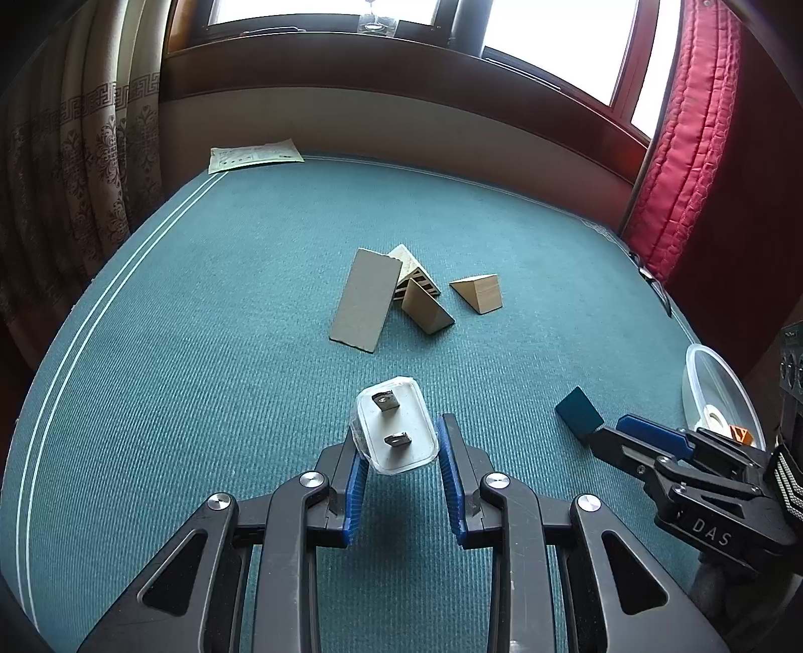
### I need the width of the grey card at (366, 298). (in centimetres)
The grey card at (366, 298): about 3 cm.

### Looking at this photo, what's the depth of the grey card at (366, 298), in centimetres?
18 cm, roughly.

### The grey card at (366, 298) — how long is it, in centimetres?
My estimate is 6 cm.

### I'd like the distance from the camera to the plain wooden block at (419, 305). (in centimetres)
It's 20 cm away.

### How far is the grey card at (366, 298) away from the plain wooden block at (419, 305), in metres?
About 0.04 m.

